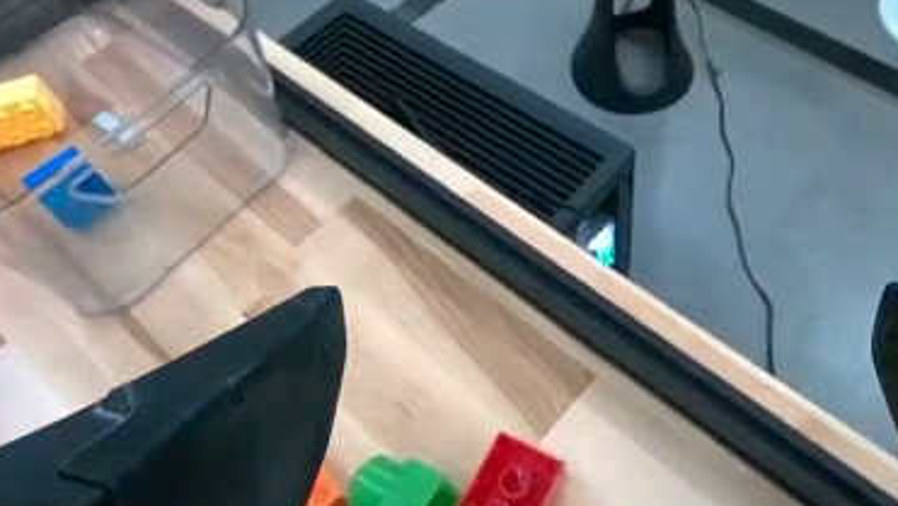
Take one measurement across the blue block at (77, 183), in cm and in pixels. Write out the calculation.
Actual span ≈ 2.4 cm
Endpoints: (50, 209), (93, 170)
Apparent span = √((93 - 50)² + (209 - 170)²) = 58 px
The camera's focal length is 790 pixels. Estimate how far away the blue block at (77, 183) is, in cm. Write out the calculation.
Depth = focal length × actual span / apparent span = 790 × 2.4 / 58 = 32.7 cm
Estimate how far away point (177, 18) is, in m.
0.49
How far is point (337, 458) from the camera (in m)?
0.36
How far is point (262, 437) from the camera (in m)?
0.08
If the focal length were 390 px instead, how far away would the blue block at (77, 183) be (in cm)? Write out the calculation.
Depth = focal length × actual span / apparent span = 390 × 2.4 / 58 = 16.1 cm
